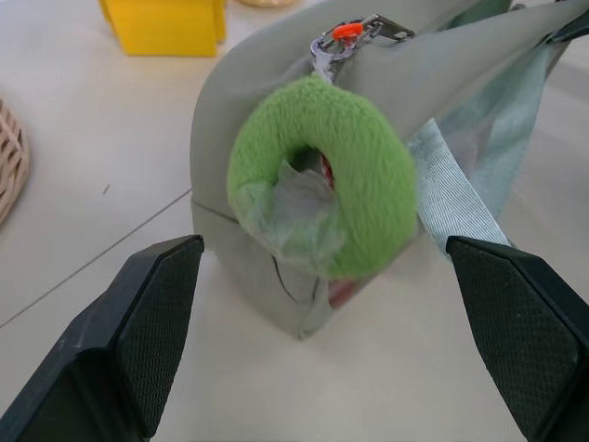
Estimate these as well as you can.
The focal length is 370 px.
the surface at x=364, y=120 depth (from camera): 9 centimetres.
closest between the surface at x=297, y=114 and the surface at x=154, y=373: The surface at x=154, y=373.
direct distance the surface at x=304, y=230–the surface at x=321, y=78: 5 centimetres.
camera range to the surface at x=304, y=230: 11 centimetres.
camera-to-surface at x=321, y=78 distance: 11 centimetres.
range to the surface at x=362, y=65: 12 centimetres.
